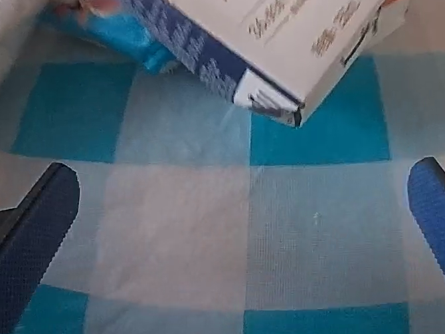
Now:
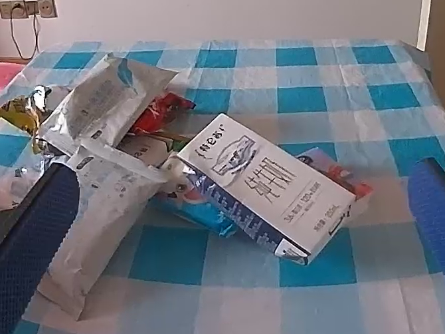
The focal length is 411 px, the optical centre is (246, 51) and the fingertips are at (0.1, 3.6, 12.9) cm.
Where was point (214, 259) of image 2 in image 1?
[138, 114]
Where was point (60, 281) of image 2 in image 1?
out of view
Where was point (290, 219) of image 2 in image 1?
[261, 30]
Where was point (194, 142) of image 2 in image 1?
out of view
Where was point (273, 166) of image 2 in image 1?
out of view
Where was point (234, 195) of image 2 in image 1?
out of view
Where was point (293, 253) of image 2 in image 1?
[269, 103]
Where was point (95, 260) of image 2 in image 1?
out of view
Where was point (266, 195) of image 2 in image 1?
out of view
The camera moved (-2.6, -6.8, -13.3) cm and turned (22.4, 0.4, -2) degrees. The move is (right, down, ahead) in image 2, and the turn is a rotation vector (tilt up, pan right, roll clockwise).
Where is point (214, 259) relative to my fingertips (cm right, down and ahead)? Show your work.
Match in image 1: (138, 114)
Lens distortion: large, but it has little effect on this depth
Without the rotation = (138, 114) rotated by (-22.4, -0.4, 2) degrees = (113, 295)
Disparity in x = 113 - 214 = -101 px
Pixels from centre = 113 - 246 = -133 px
Depth = (focal length * move right - pixels from centre * move ahead) / disparity = (411 * (-2.6) - (-133) * (-13.3)) / (-101) = (-1068.6 - 1768.9) / (-101) = -2837.5 / (-101) = 28.1 cm
Right of the camera ≈ -2.5 cm
Down from the camera ≈ 15.7 cm
From the fingertips = (right, down, depth) - fingertips = (-2.5, 15.7, 28.1) - (0.1, 3.6, 12.9) = (-2.6, 12.1, 15.2) cm
If I closed now, would that point be between the fingertips? no
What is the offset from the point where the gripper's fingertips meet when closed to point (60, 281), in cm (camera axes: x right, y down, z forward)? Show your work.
Match in image 1: out of view, so can't triangulate
Estimated depth ≈ 24.2 cm
Right of the camera ≈ -13.6 cm
Down from the camera ≈ 16.8 cm
From the fingertips = (right, down, depth) - fingertips = (-13.6, 16.8, 24.2) - (0.1, 3.6, 12.9) = (-13.7, 13.2, 11.3) cm
If I closed now, would that point be between the fingertips? no
